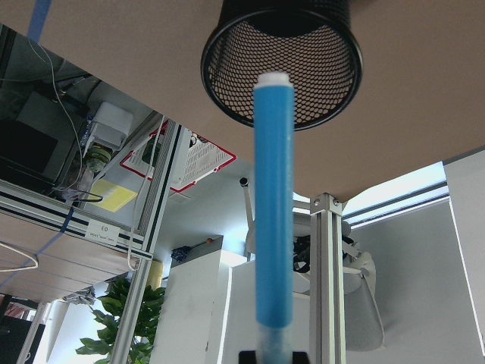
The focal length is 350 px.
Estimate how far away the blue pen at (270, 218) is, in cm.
11.4
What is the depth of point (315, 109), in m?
0.230
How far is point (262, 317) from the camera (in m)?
0.115
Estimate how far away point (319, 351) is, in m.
0.397
